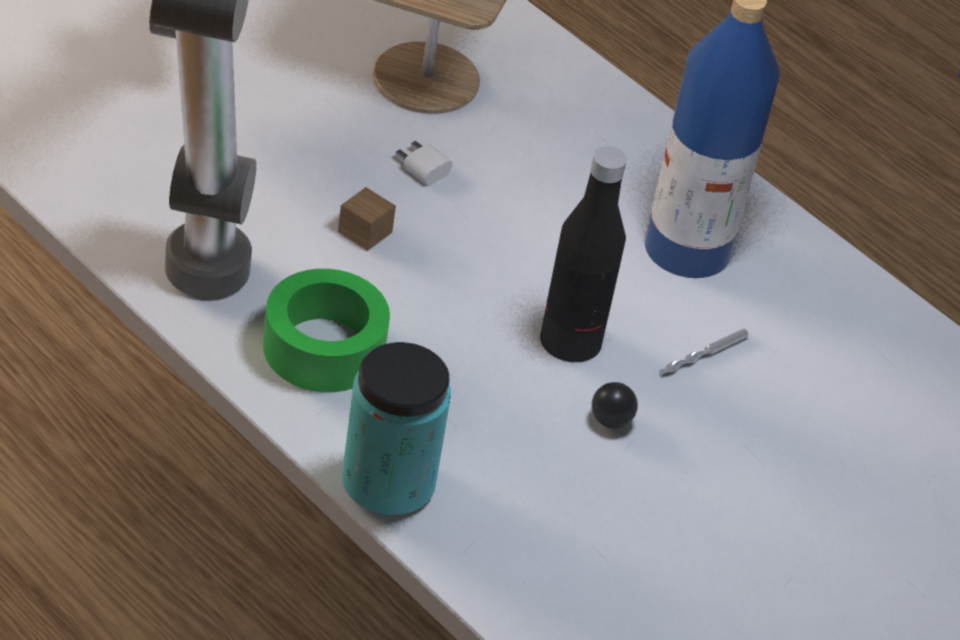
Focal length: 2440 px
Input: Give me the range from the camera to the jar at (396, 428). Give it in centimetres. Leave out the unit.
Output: 205
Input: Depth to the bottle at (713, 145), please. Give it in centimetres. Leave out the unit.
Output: 229
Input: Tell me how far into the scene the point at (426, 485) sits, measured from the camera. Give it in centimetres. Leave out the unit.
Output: 212
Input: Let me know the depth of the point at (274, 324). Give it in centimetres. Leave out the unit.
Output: 222
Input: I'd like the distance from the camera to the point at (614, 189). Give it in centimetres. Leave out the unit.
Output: 217
